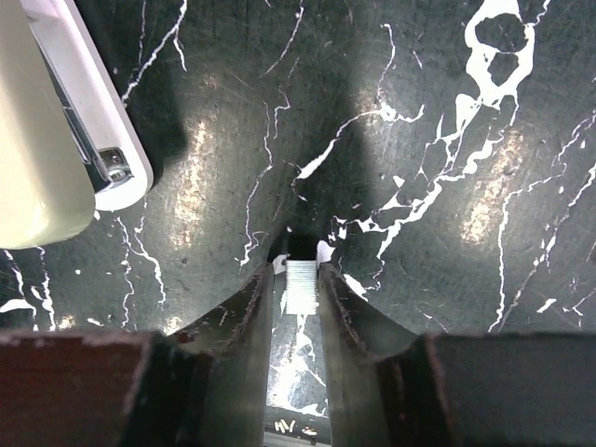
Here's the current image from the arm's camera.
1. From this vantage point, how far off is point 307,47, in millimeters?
About 122 millimeters.
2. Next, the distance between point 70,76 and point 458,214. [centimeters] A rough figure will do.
The distance is about 14 centimeters.
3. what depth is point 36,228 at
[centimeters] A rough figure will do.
The depth is 9 centimeters.
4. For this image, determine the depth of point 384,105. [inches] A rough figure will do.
5 inches or so.
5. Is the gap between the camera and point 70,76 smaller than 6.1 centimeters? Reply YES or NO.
NO.
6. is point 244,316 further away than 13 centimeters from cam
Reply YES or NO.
NO.
